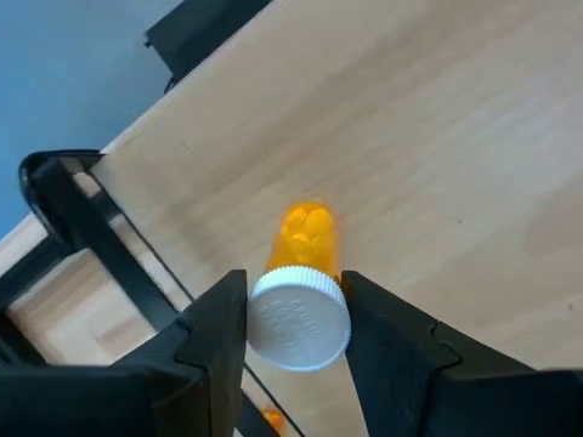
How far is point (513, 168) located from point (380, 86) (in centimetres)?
5.7

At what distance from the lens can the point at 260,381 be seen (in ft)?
0.554

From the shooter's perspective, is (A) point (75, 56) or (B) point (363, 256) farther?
(A) point (75, 56)

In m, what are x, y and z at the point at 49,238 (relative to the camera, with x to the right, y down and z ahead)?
(-0.190, 0.016, 0.294)

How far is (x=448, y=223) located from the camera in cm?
15.5

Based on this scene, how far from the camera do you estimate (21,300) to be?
1.051 ft

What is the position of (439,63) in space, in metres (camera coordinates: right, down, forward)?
(0.053, -0.056, 0.145)

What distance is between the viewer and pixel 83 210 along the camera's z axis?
127mm

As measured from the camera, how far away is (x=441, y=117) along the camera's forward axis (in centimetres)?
14.8

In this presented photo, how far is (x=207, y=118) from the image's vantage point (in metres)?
0.151

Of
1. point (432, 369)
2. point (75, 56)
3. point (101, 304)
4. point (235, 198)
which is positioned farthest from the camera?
point (75, 56)

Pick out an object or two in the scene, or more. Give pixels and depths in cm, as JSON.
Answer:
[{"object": "shelf", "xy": [480, 134], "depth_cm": 14.9}, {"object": "orange bottle", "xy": [300, 273], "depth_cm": 9.3}]

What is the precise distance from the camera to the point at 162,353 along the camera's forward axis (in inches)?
2.36

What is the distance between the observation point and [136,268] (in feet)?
0.428

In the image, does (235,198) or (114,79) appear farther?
(114,79)

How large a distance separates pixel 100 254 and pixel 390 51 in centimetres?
12.5

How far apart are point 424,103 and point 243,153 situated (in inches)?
2.74

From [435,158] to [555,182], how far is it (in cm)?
4.4
